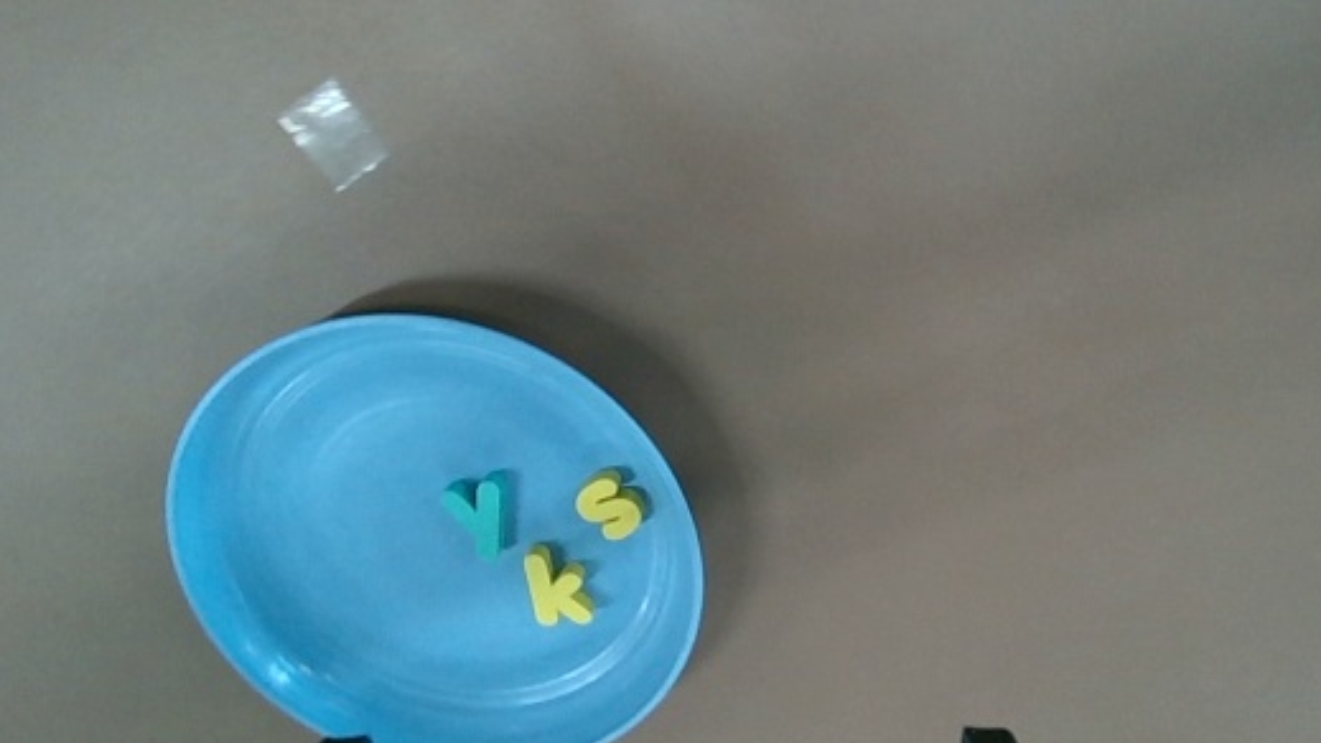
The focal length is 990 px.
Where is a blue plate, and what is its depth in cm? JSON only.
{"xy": [334, 581], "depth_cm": 38.6}
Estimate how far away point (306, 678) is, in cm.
39.4
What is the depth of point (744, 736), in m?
0.412
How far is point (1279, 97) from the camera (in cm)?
29.7
